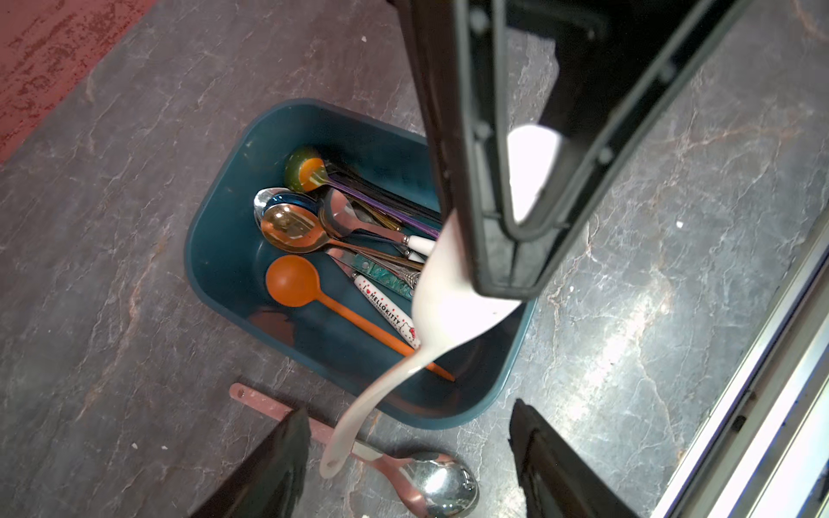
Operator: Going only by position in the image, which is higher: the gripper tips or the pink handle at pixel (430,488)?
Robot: In the image, the gripper tips appear higher than the pink handle at pixel (430,488).
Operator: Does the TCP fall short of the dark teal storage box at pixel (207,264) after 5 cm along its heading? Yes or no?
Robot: Yes.
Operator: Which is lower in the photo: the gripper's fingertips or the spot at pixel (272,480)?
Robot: In the photo, the spot at pixel (272,480) appears lower than the gripper's fingertips.
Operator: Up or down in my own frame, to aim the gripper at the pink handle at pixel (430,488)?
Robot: Go down.
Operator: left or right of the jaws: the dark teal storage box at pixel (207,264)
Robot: Pretty sure it's left.
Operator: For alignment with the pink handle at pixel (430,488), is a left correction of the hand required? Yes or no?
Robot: No.
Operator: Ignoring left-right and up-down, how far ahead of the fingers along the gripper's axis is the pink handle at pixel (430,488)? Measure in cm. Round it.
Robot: Roughly 5 cm ahead of the tips.
